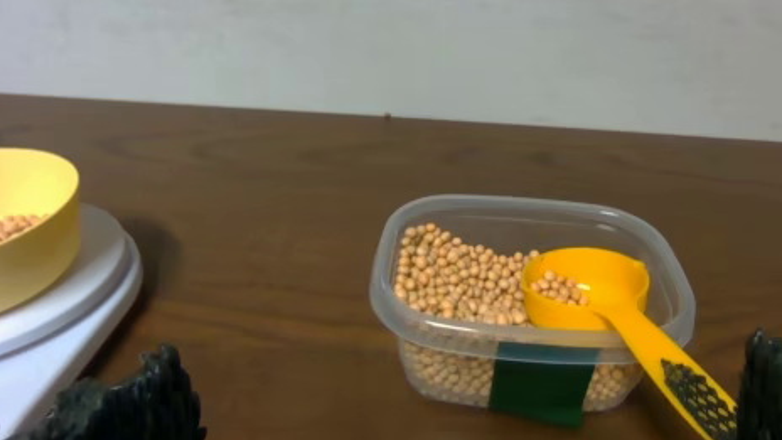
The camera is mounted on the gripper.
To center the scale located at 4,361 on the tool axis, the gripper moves 22 cm to the left and 11 cm down.
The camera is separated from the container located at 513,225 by 33 cm.
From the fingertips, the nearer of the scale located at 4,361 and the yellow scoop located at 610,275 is the yellow scoop.
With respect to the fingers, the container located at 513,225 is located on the right.
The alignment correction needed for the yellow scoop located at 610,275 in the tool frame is 8 cm to the right and 9 cm down.
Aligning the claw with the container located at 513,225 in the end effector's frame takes 3 cm to the right and 8 cm down.
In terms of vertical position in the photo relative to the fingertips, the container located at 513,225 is further up.
